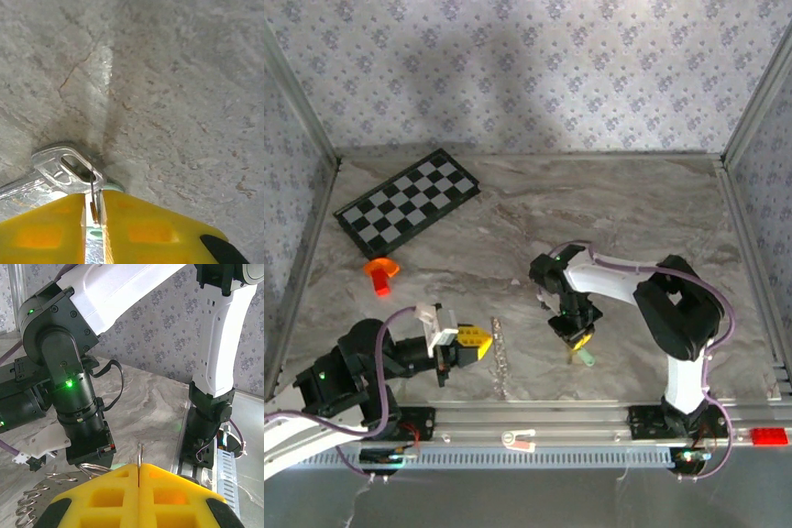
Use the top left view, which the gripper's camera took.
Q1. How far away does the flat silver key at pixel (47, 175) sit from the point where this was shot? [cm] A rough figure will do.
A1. 11

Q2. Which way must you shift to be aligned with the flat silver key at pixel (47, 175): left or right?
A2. left

